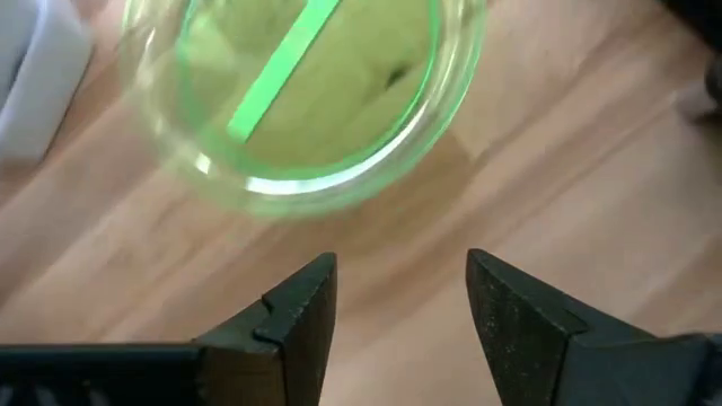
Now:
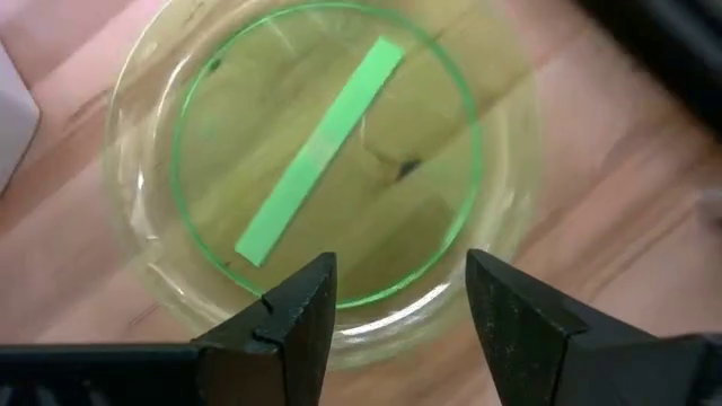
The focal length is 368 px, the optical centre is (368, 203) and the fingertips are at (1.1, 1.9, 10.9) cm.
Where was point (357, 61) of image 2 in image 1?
out of view
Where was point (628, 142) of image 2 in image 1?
[606, 46]
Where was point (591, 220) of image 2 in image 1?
[565, 123]
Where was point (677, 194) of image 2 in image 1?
[654, 94]
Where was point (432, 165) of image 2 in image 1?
[417, 72]
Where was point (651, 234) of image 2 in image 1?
[626, 133]
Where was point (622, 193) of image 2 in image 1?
[597, 96]
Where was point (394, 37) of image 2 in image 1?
out of view
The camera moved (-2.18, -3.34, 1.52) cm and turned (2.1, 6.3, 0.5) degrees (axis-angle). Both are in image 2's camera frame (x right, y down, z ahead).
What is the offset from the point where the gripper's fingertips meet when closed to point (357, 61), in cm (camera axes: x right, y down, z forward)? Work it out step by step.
Same point in image 1: out of view, so can't triangulate
Depth ≈ 14.8 cm
Right of the camera = (x - centre x) * depth / focal length = (357 - 368) * 14.8 / 368 = -0.4 cm
Down from the camera = (y - centre y) * depth / focal length = (61 - 203) * 14.8 / 368 = -5.7 cm
From the fingertips = (right, down, depth) - fingertips = (-0.4, -5.7, 14.8) - (1.1, 1.9, 10.9) = (-1.5, -7.6, 3.9) cm
Between the fingers? no
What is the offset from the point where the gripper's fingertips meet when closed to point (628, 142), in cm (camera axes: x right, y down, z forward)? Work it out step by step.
Same point in image 1: (606, 46)
Lens distortion: small
Without the rotation = (606, 46) rotated by (-2.1, -6.3, -0.5) degrees = (548, 69)
Shift in x = 548 - 628 = -80 px
Pixels from centre = 548 - 368 = 180 px
Depth = (focal length * move right - pixels from centre * move ahead) / shift = (368 * (-2.18) - 180 * 1.52) / (-80) = (-802.24 - 273.6) / (-80) = -1075.84 / (-80) = 13.4 cm
Right of the camera ≈ 9.6 cm
Down from the camera ≈ -2.3 cm
From the fingertips = (right, down, depth) - fingertips = (9.6, -2.3, 13.4) - (1.1, 1.9, 10.9) = (8.5, -4.2, 2.5) cm
Between the fingers? no
